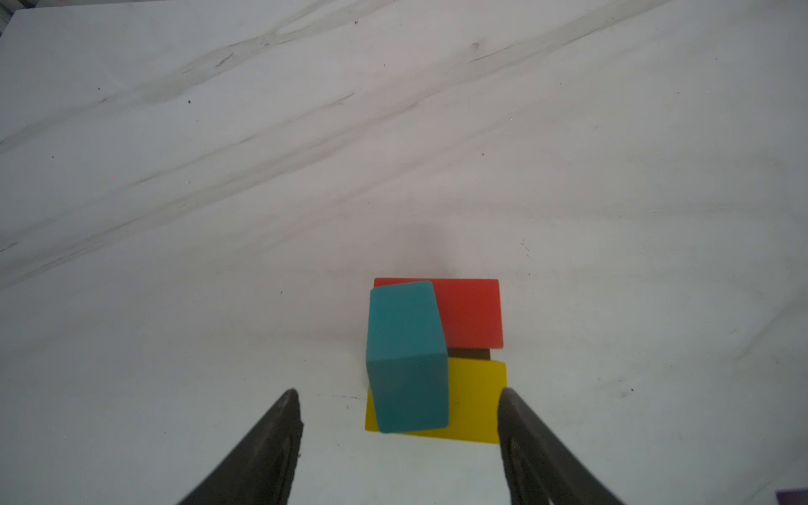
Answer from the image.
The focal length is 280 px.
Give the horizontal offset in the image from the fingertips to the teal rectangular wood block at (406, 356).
right 3 millimeters
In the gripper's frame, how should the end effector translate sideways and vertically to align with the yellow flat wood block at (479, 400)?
right 35 millimeters and down 23 millimeters
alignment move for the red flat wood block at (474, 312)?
right 36 millimeters and up 2 millimeters
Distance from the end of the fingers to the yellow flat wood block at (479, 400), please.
46 millimeters
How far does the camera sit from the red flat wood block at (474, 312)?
132 millimeters
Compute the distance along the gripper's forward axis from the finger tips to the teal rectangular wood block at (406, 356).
16 millimeters
